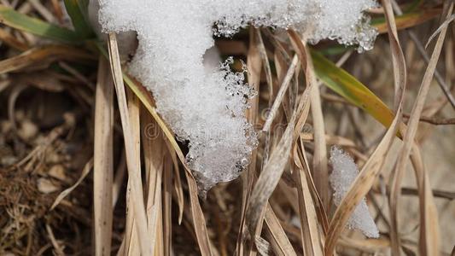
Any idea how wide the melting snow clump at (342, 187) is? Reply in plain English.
Something like 1.5 cm.

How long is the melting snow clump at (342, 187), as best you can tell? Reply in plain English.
close to 4.0 cm

